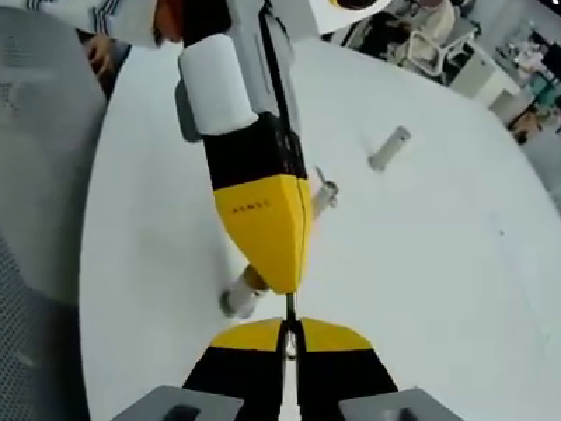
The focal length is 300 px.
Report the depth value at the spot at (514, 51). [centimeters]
309.2 centimeters.
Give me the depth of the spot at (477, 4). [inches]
The spot at (477, 4) sits about 138.6 inches away.
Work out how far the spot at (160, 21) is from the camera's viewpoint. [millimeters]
It's roughly 114 millimeters from the lens.
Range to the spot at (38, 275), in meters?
About 0.162 meters.
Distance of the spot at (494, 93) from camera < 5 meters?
Yes
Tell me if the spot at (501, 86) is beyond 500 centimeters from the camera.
No
